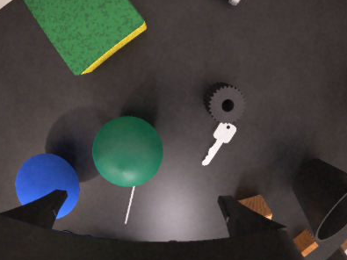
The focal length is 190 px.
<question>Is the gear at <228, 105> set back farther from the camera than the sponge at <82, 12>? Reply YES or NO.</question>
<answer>YES</answer>
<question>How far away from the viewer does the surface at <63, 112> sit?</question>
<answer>16.6 centimeters or so.</answer>
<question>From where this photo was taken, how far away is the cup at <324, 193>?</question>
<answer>It's 15.1 centimeters away.</answer>
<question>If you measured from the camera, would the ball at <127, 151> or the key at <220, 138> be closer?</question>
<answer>The ball is closer.</answer>
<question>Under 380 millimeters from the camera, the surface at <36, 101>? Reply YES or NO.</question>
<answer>YES</answer>
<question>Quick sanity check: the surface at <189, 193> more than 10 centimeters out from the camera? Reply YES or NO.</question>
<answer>YES</answer>
